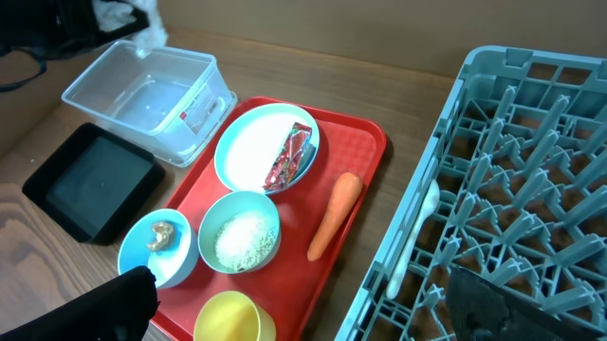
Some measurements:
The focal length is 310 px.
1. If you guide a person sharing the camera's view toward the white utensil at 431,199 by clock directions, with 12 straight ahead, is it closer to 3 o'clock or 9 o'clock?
3 o'clock
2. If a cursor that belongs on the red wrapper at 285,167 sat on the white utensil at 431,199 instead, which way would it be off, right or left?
right
